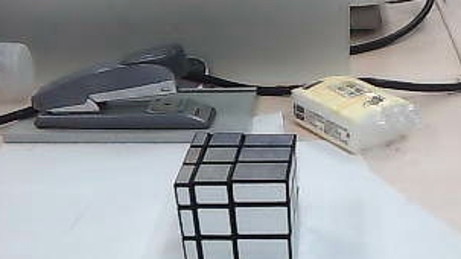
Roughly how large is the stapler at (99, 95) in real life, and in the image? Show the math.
True span ~ 10.9 cm
Edges: (32, 95), (180, 95)
Span in the image = 180 - 32 = 148 px
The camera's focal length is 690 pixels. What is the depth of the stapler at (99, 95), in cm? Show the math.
Distance = focal length * true span / span in the image = 690 * 10.9 / 148 = 50.8 cm
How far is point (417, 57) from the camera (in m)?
0.642
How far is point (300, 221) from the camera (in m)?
0.409
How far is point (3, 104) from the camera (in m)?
0.579
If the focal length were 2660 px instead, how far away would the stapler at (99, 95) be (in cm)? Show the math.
Distance = focal length * true span / span in the image = 2660 * 10.9 / 148 = 195.9 cm
